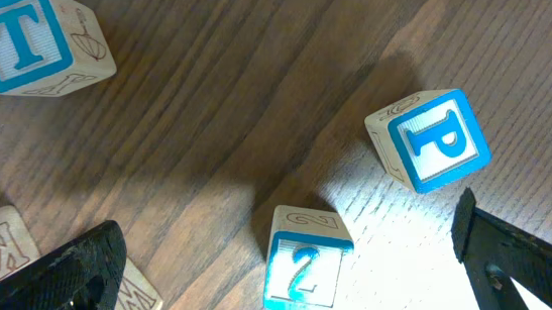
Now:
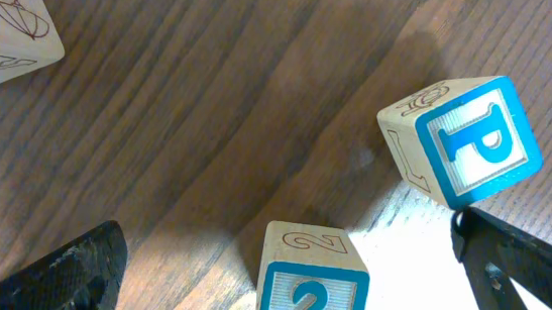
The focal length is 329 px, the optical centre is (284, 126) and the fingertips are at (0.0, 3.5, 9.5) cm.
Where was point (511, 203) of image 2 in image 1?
[480, 193]
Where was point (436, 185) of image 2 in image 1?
[406, 175]
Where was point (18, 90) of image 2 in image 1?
[81, 98]
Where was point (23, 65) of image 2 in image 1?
[87, 79]
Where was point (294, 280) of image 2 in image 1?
[294, 246]
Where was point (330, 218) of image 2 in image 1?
[327, 202]
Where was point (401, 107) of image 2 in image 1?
[381, 113]
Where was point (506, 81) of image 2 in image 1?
[460, 92]
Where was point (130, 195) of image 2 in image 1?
[166, 182]
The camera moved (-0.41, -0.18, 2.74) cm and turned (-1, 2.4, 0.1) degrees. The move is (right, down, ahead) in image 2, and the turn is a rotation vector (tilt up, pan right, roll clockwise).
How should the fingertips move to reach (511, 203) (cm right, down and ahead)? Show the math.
In image 1: (480, 193)
Lens distortion: small
Corrected for the turn = (480, 193) rotated by (1, -2.4, -0.1) degrees = (461, 185)
Parallax in x = 461 − 511 = -50 px
Pixels from centre = 461 − 284 = 177 px
Depth = (focal length × move right − pixels from centre × move ahead) ÷ parallax = (329 × (-0.41) − 177 × 2.74) ÷ (-50) = (-134.89 − 484.98) ÷ (-50) = -619.87 ÷ (-50) = 12.4 cm
Right of the camera = (x − centre x) × depth ÷ focal length = (511 − 284) × 12.4 ÷ 329 = 8.6 cm
Down from the camera = (y − centre y) × depth ÷ focal length = (203 − 126) × 12.4 ÷ 329 = 2.9 cm
Offset = (right, down, depth) − fingertips = (8.6, 2.9, 12.4) − (0.0, 3.5, 9.5) = (8.6, -0.6, 2.9) cm
Between the fingers? no
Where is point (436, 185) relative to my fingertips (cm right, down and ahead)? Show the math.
In image 1: (406, 175)
Lens distortion: small
Corrected for the turn = (406, 175) rotated by (1, -2.4, -0.1) degrees = (390, 168)
Parallax in x = 390 − 436 = -46 px
Pixels from centre = 390 − 284 = 106 px
Depth = (focal length × move right − pixels from centre × move ahead) ÷ parallax = (329 × (-0.41) − 106 × 2.74) ÷ (-46) = (-134.89 − 290.44) ÷ (-46) = -425.33 ÷ (-46) = 9.2 cm
Right of the camera = (x − centre x) × depth ÷ focal length = (436 − 284) × 9.2 ÷ 329 = 4.3 cm
Down from the camera = (y − centre y) × depth ÷ focal length = (185 − 126) × 9.2 ÷ 329 = 1.6 cm
Offset = (right, down, depth) − fingertips = (4.3, 1.6, 9.2) − (0.0, 3.5, 9.5) = (4.3, -1.9, -0.3) cm
Between the fingers? maybe
